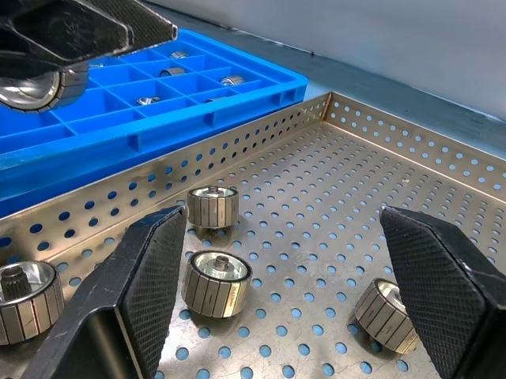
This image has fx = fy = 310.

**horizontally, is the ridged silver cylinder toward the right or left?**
right

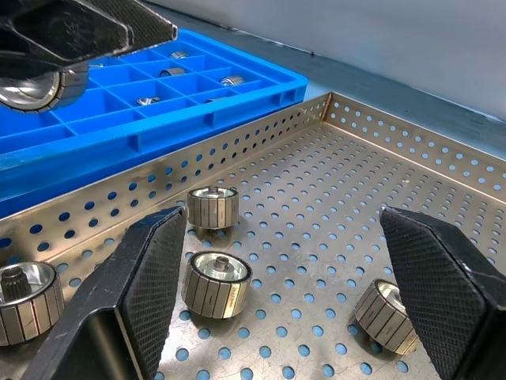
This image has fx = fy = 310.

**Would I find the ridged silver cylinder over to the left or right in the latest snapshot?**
right

